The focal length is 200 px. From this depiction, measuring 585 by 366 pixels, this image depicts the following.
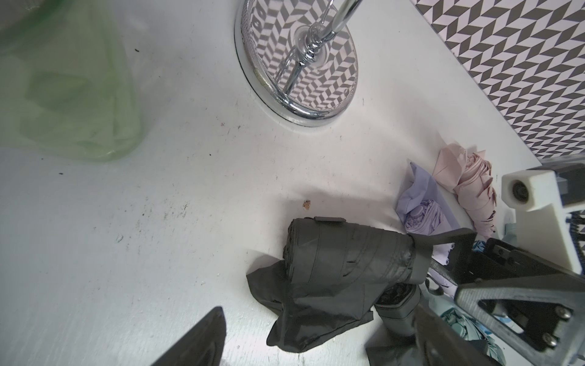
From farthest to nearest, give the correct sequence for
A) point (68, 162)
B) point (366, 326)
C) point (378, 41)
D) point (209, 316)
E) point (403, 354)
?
1. point (378, 41)
2. point (366, 326)
3. point (403, 354)
4. point (68, 162)
5. point (209, 316)

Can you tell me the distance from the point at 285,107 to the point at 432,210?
24.8 centimetres

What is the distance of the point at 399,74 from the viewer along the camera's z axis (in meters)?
0.349

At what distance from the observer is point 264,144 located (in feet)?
0.753

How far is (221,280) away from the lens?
201 millimetres

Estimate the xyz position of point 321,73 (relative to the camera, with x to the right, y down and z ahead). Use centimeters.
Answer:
(1.6, -13.9, 24.8)

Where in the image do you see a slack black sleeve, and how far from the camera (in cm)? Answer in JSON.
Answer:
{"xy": [316, 313], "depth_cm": 21.9}

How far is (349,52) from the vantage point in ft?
0.887

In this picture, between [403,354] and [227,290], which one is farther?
[403,354]

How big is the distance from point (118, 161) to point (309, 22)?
0.247 metres

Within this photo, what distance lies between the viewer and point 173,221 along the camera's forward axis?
0.609 ft

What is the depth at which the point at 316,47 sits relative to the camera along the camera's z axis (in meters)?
0.213

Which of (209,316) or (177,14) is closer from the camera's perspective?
(209,316)

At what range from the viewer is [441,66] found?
1.363ft

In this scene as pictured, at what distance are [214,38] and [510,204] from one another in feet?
1.088

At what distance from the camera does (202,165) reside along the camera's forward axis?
199mm

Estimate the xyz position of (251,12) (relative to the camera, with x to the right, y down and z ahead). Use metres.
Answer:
(-0.061, -0.181, 0.215)

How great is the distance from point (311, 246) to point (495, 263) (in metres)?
0.198
